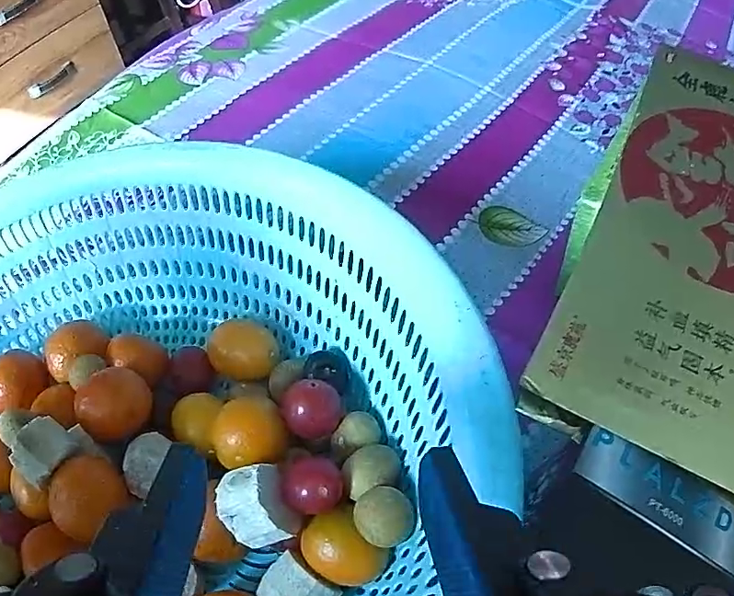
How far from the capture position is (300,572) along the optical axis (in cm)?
21.8

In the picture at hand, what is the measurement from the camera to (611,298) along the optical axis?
0.22 meters

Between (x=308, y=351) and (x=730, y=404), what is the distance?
21.1 cm

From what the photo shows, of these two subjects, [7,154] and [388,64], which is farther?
[7,154]

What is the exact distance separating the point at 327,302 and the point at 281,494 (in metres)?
0.10

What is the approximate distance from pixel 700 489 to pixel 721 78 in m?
0.23

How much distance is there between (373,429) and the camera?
0.25 meters

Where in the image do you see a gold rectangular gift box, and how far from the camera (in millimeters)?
[711,274], 218 millimeters

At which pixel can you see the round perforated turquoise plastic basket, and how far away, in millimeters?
(407,292), 221 millimeters

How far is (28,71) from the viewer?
91.4 centimetres

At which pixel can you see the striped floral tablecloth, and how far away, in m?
[407,72], 0.501 m

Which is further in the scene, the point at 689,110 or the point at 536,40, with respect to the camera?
the point at 536,40

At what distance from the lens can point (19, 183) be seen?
27.7cm

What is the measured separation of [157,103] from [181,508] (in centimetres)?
49.4

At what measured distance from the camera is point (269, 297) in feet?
1.01

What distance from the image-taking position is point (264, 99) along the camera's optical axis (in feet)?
1.60

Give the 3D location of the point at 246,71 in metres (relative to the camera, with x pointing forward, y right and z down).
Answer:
(0.522, -0.116, -0.226)

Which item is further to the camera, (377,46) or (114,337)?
(377,46)

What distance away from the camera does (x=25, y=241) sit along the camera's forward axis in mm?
285

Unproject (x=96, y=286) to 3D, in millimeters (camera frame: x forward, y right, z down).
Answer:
(317, -164, -8)
